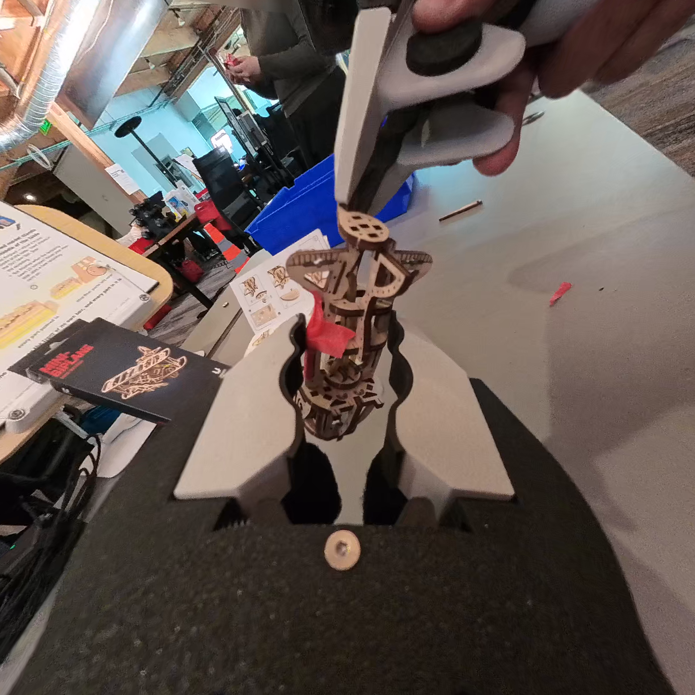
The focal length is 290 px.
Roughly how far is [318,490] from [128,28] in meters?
5.60

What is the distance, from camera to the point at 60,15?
2964 millimetres

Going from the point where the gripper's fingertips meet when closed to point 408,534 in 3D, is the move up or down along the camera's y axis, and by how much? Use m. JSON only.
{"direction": "down", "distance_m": 0.048}

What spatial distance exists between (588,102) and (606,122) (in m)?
0.09

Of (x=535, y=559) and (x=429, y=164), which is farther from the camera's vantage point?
(x=429, y=164)

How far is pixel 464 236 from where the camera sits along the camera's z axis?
33.0 cm

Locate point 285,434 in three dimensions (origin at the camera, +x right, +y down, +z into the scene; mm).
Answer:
(-16, 22, 75)

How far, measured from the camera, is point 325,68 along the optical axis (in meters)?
1.17

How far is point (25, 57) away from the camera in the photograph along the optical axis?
12.112ft

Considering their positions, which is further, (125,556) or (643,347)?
(643,347)

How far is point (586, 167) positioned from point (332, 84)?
52.26 inches

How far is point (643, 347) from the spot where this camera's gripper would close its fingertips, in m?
0.17

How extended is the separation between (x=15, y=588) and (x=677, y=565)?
20.86 inches

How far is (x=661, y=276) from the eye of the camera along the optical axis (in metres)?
0.18

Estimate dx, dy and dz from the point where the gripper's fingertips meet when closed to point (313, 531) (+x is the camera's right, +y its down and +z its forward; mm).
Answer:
(-6, 47, -101)

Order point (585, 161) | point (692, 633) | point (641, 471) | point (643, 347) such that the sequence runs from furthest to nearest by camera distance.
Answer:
point (585, 161), point (643, 347), point (641, 471), point (692, 633)

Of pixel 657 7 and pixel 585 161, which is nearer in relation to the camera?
pixel 657 7

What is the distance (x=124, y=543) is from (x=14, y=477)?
1679mm

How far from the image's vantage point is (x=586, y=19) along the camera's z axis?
11.1 centimetres

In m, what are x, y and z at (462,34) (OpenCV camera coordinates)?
(0.039, -0.107, 0.100)

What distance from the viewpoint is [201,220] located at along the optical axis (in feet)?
8.48

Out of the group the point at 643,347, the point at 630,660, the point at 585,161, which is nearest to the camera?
the point at 630,660

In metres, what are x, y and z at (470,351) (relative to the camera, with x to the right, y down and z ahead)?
(0.093, 0.003, 0.221)

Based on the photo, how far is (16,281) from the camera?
0.37m

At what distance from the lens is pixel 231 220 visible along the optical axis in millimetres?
2513

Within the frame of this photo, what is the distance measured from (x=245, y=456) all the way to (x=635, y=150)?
41.6 cm

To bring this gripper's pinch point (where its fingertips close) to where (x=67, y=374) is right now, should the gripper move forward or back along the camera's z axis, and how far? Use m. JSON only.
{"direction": "forward", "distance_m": 0.165}
